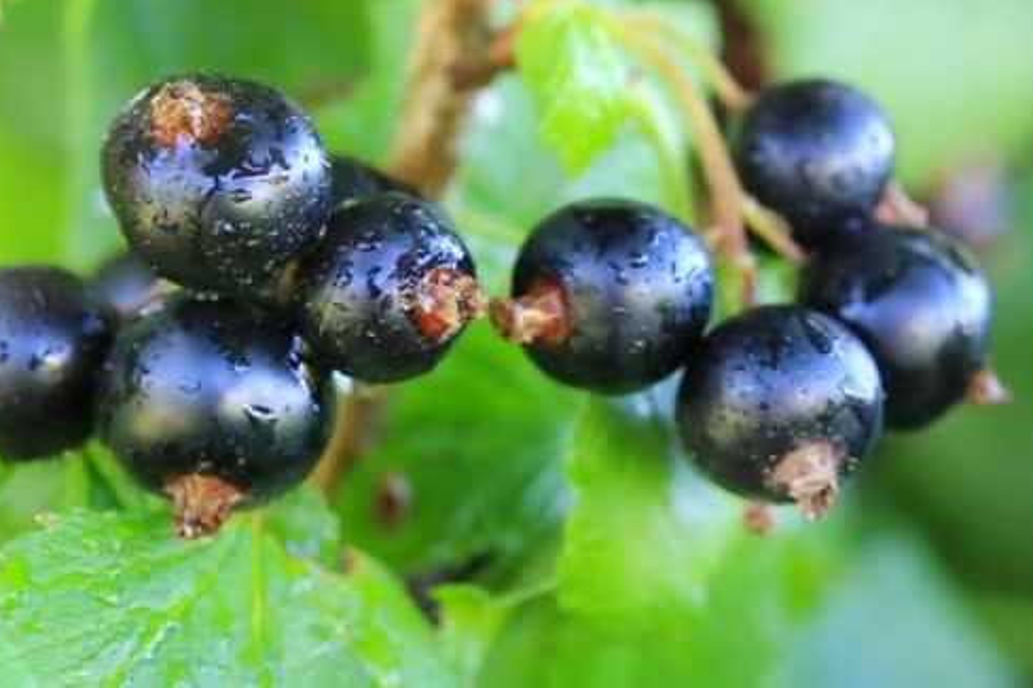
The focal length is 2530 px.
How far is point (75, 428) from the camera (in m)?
0.14
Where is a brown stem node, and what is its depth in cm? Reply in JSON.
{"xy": [202, 502], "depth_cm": 12.9}
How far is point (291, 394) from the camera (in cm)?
12.8
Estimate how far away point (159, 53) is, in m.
0.19
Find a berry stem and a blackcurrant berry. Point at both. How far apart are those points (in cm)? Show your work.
Berry stem: at (710, 157), depth ≈ 14.6 cm
Blackcurrant berry: at (212, 407), depth ≈ 12.8 cm
Difference across the image ≈ 3.0 cm
Depth difference = 14.6 - 12.8 = 1.8 cm
Straight-line distance = sqrt(difference across the image^2 + depth difference^2) = sqrt(3.0^2 + 1.8^2) = 3.5 cm
